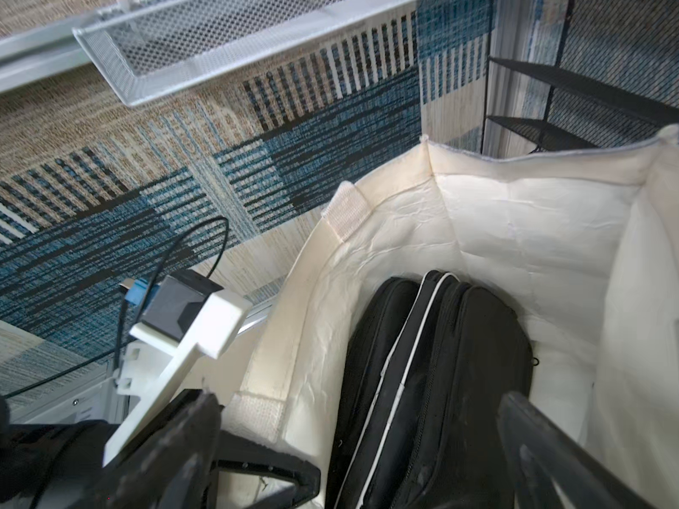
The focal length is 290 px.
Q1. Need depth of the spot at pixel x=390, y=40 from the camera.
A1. Relative to the camera, the spot at pixel x=390, y=40 sits at a depth of 38.2 cm.

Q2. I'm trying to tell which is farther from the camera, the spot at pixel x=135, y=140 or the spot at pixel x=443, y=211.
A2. Out of the spot at pixel x=135, y=140 and the spot at pixel x=443, y=211, the one further from the camera is the spot at pixel x=135, y=140.

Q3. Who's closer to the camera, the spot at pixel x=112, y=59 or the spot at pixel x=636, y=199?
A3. Comparing how far the spot at pixel x=112, y=59 and the spot at pixel x=636, y=199 are from the camera, the nearer is the spot at pixel x=636, y=199.

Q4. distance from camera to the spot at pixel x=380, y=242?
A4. In camera coordinates, the spot at pixel x=380, y=242 has a depth of 26.7 cm.

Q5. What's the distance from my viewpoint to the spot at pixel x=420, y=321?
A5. The range from the camera to the spot at pixel x=420, y=321 is 27.3 cm.

